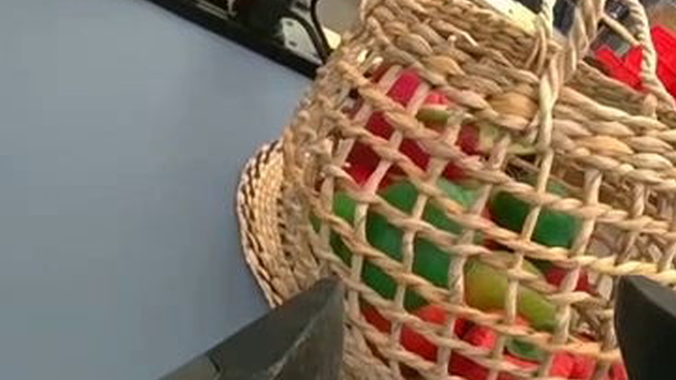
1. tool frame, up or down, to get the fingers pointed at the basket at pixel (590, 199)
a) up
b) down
b
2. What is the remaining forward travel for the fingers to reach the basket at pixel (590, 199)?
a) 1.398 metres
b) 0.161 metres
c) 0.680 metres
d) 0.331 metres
b
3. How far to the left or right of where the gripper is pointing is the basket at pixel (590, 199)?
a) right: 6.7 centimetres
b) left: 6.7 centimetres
a
